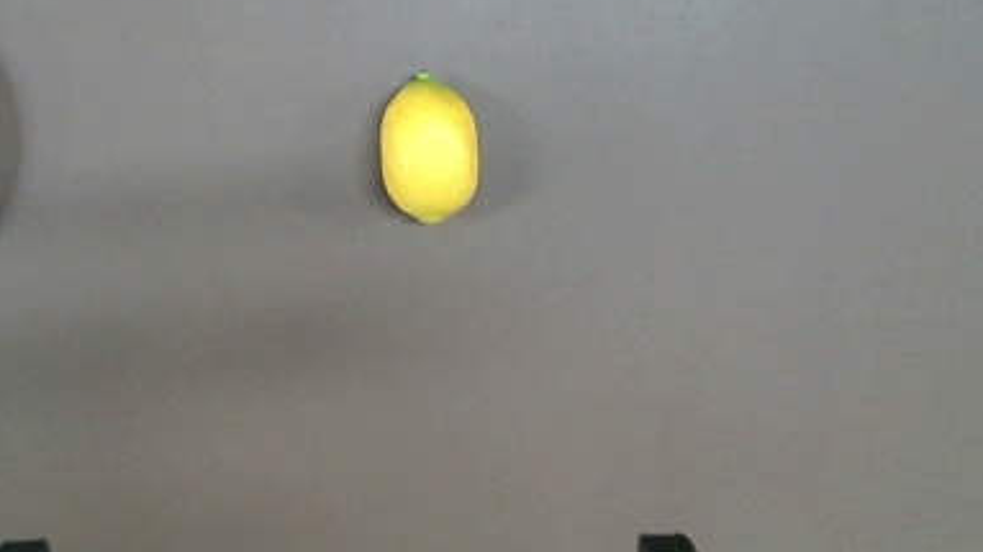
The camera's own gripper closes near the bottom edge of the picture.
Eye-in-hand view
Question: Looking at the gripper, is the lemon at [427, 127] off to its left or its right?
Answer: right

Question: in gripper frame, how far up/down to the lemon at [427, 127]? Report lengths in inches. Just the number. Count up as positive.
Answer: 2

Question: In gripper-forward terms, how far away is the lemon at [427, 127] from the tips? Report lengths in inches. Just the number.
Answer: 17

